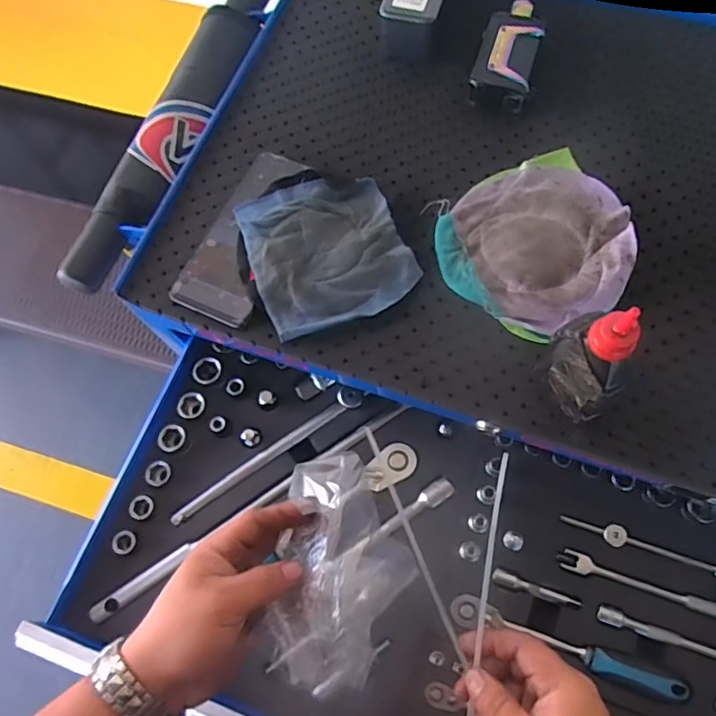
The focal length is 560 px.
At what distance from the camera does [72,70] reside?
4.689 ft

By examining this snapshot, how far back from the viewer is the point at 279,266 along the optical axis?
48.0 cm

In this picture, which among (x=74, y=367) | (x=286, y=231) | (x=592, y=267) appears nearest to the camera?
(x=592, y=267)

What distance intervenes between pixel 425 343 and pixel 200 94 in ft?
1.288

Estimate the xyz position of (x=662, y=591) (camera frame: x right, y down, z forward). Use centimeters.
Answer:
(25.2, 19.3, 44.0)

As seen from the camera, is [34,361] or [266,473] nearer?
[266,473]

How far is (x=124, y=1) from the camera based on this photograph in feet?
4.238

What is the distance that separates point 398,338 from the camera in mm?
461

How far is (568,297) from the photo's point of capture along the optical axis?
1.413 ft

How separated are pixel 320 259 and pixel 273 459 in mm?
186

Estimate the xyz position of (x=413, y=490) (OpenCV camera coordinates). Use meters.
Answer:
(0.050, 0.118, 0.492)

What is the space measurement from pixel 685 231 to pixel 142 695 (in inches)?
20.79

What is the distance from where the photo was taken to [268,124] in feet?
1.828

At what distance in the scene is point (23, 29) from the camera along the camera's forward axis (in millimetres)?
1290

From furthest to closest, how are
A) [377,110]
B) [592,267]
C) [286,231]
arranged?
1. [377,110]
2. [286,231]
3. [592,267]

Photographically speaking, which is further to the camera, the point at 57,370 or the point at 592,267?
the point at 57,370

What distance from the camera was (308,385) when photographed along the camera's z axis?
0.539 metres

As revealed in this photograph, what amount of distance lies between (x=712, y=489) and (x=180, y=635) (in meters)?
0.375

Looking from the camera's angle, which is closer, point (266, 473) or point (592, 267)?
point (592, 267)

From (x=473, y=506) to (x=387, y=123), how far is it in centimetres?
36.4

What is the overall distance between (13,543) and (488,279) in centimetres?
156.1

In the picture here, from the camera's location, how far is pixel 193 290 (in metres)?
0.491

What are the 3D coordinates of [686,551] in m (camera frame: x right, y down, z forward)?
(0.275, 0.162, 0.447)
